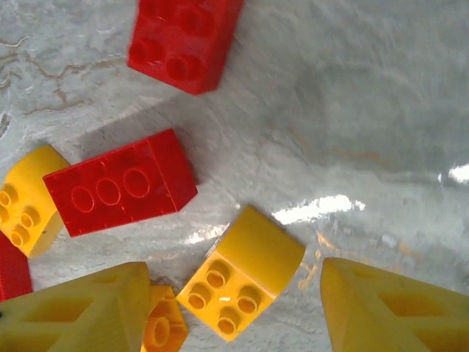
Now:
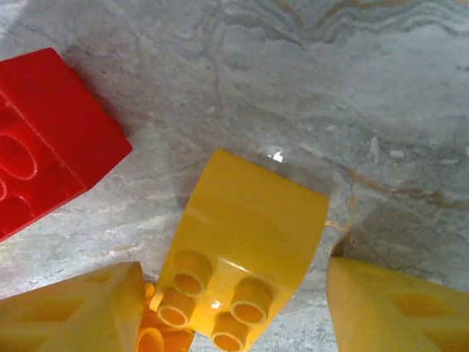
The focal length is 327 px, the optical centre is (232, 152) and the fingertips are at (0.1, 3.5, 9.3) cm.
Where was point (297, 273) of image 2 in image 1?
[279, 288]
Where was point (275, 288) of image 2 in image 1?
[265, 294]
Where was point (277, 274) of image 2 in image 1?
[267, 286]
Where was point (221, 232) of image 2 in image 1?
[241, 253]
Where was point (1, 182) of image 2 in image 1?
[119, 195]
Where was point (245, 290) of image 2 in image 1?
[248, 291]
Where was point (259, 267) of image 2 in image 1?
[258, 280]
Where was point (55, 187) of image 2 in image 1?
[153, 206]
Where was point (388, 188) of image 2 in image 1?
[339, 249]
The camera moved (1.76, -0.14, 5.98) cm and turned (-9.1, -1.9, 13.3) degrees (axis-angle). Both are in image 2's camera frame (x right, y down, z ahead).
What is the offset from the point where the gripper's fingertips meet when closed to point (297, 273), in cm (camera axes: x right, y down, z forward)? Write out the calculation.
Same point in image 1: (279, 288)
Lens distortion: small
Without the rotation = (279, 288) rotated by (9.1, 1.9, -13.3) degrees = (311, 217)
Disparity in y = 217 - 273 = -56 px
Pixels from centre = 217 - 152 = 65 px
Depth = (focal length · move down - pixels from centre · move ahead) / disparity = (327 · (-0.14) - 65 · 5.98) / (-56) = (-45.78 - 388.7) / (-56) = -434.48 / (-56) = 7.8 cm
Right of the camera = (x - centre x) · depth / focal length = (297 - 232) · 7.8 / 327 = 1.6 cm
Down from the camera = (y - centre y) · depth / focal length = (273 - 152) · 7.8 / 327 = 2.9 cm
Offset = (right, down, depth) - fingertips = (1.6, 2.9, 7.8) - (0.1, 3.5, 9.3) = (1.5, -0.6, -1.5) cm
Is that point where the fingertips would close? maybe
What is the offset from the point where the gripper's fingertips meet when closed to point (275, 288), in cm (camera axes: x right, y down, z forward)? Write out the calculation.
Same point in image 1: (265, 294)
Lens distortion: small
Without the rotation = (265, 294) rotated by (9.1, 1.9, -13.3) degrees = (299, 225)
Disparity in y = 225 - 288 = -63 px
Pixels from centre = 225 - 152 = 73 px
Depth = (focal length · move down - pixels from centre · move ahead) / disparity = (327 · (-0.14) - 73 · 5.98) / (-63) = (-45.78 - 436.54) / (-63) = -482.32 / (-63) = 7.7 cm
Right of the camera = (x - centre x) · depth / focal length = (275 - 232) · 7.7 / 327 = 1.0 cm
Down from the camera = (y - centre y) · depth / focal length = (288 - 152) · 7.7 / 327 = 3.2 cm
Offset = (right, down, depth) - fingertips = (1.0, 3.2, 7.7) - (0.1, 3.5, 9.3) = (0.9, -0.3, -1.6) cm
Is that point where the fingertips would close? maybe
